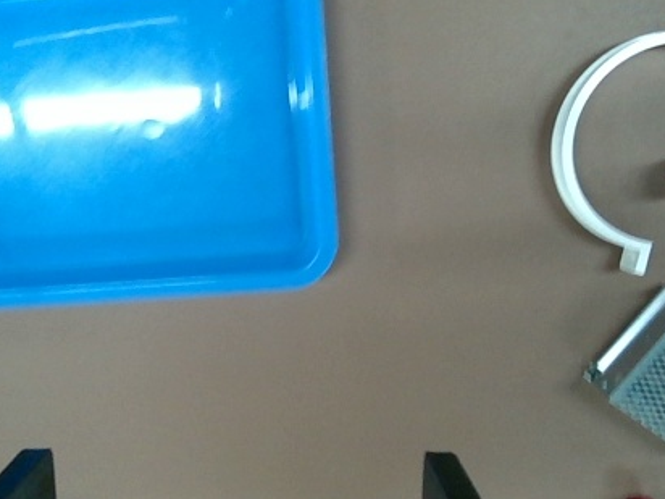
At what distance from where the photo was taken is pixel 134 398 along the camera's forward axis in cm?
53.8

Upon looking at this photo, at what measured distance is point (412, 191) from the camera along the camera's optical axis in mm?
505

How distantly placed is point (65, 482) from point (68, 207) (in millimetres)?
256

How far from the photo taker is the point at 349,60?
18.95 inches

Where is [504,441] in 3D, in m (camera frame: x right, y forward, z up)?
(0.148, 0.556, -0.167)

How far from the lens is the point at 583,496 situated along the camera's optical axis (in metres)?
0.570

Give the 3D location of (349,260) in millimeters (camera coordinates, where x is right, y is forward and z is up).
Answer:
(13, 516, -9)

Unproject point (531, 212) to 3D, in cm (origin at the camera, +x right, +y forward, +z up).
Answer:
(15.7, 51.2, 3.0)

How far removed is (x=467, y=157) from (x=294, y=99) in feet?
0.468

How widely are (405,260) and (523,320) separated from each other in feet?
0.364

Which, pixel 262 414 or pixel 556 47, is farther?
pixel 262 414

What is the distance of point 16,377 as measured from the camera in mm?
530

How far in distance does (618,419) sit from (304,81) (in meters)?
0.389

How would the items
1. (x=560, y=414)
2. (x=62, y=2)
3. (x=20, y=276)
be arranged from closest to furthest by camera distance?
(x=62, y=2) < (x=20, y=276) < (x=560, y=414)

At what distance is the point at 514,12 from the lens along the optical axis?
478 mm

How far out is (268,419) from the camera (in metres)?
0.545

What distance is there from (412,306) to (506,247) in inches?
3.48

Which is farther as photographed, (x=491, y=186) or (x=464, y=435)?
(x=464, y=435)

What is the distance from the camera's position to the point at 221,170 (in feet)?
1.627

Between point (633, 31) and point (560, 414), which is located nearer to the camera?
point (633, 31)

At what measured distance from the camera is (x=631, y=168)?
0.506m

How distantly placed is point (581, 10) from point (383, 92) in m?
0.157

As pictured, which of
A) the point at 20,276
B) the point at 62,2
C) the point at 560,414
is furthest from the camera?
the point at 560,414
